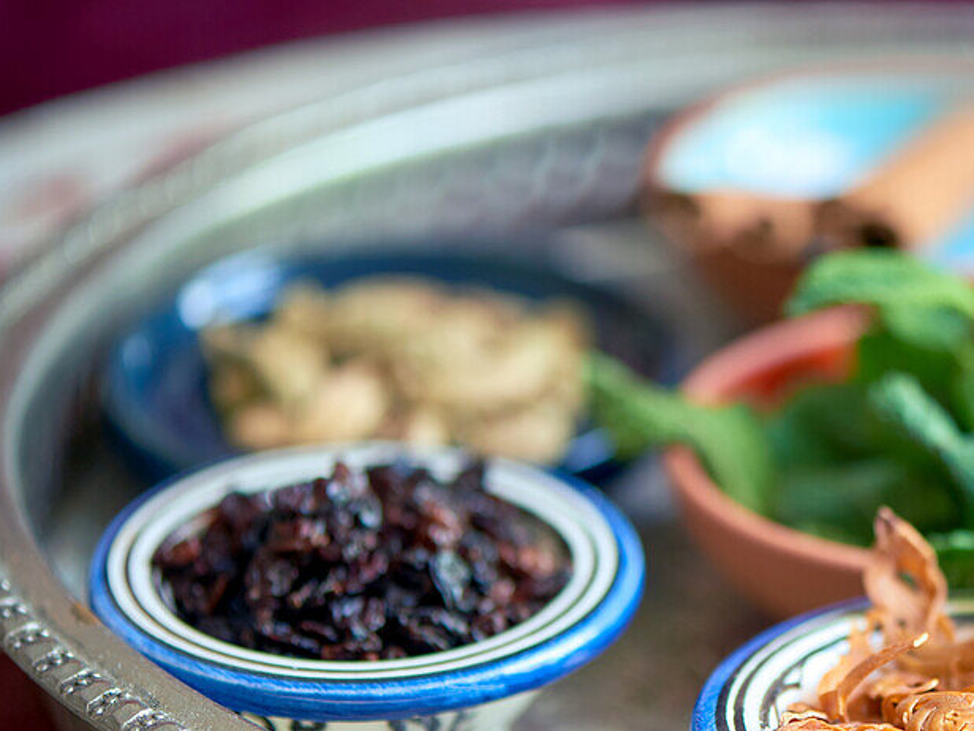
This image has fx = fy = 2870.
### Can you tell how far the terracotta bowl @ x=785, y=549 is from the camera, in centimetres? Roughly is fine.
~52 centimetres

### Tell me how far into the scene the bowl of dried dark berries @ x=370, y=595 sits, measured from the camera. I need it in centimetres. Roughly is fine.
~50 centimetres

